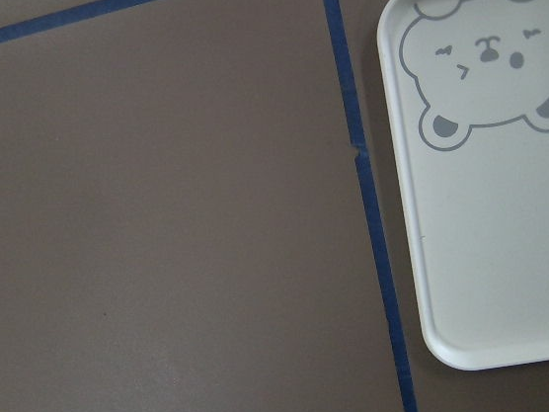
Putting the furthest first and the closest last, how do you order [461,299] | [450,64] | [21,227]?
[21,227]
[461,299]
[450,64]

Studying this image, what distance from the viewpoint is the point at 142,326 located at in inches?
13.94

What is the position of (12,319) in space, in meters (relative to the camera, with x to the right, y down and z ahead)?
(-0.209, 0.090, 0.362)

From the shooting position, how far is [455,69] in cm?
30.6

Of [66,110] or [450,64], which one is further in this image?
[66,110]

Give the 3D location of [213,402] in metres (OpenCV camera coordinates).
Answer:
(-0.048, 0.154, 0.359)

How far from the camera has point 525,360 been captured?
32.6 cm

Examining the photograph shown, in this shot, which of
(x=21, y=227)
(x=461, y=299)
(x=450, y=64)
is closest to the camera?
(x=450, y=64)

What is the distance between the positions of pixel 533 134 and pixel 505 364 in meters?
0.161

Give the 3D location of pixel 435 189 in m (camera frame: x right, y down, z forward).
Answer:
(0.111, -0.012, 0.319)

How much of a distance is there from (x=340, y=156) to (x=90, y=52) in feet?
0.630

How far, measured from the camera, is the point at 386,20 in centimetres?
29.7

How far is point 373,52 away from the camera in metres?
0.310

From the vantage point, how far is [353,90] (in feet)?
1.034

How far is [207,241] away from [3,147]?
0.554 ft

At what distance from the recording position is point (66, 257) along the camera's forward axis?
35.1 centimetres

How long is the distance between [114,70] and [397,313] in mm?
269

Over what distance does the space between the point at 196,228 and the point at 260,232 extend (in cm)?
4.8

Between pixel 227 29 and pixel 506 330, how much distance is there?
28.9 centimetres

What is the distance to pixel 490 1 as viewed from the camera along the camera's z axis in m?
0.298

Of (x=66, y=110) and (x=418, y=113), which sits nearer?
(x=418, y=113)

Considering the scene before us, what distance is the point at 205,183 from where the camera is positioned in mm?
333

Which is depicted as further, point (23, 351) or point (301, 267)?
point (23, 351)
